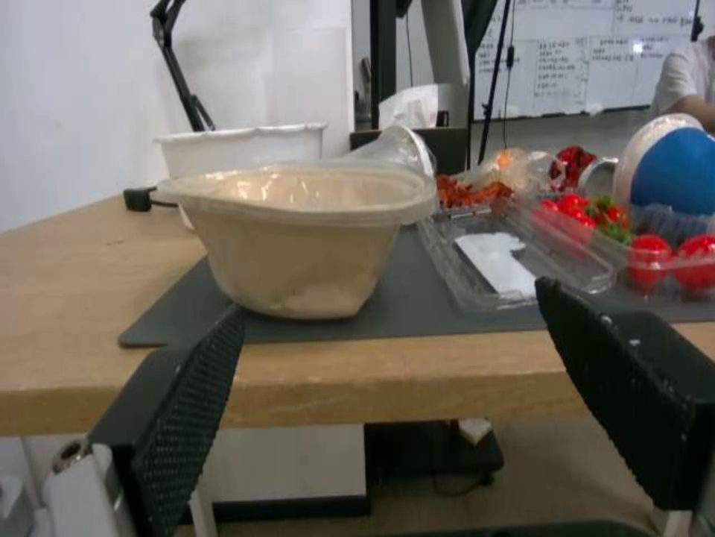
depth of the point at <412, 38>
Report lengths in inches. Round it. About 95 in.
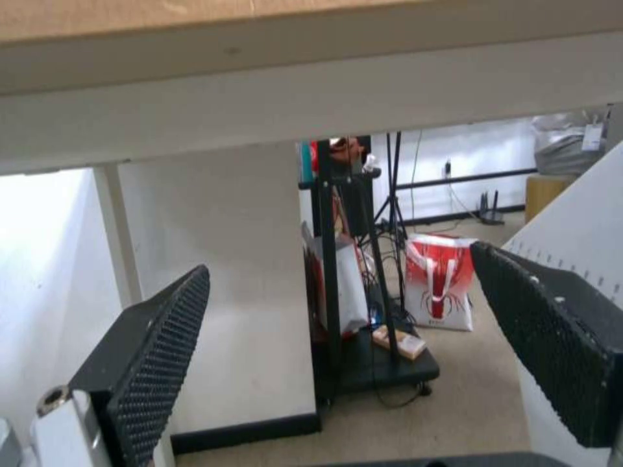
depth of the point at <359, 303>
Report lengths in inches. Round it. About 45 in.
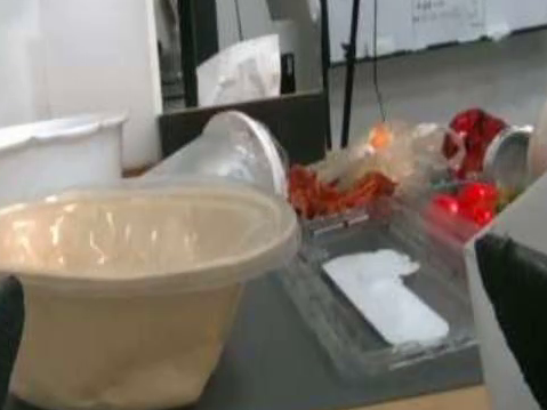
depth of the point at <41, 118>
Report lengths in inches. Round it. About 31 in.
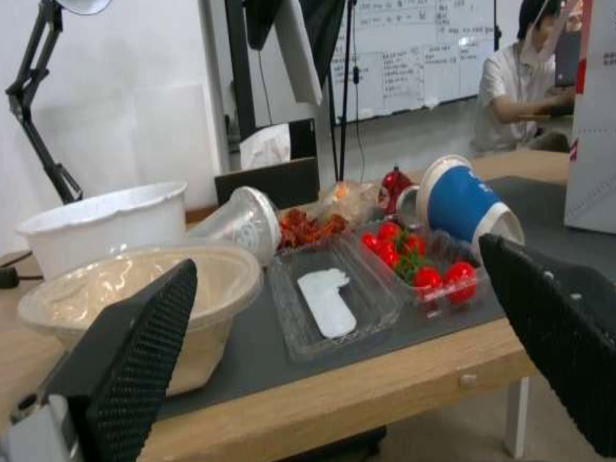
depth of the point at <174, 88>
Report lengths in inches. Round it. About 30 in.
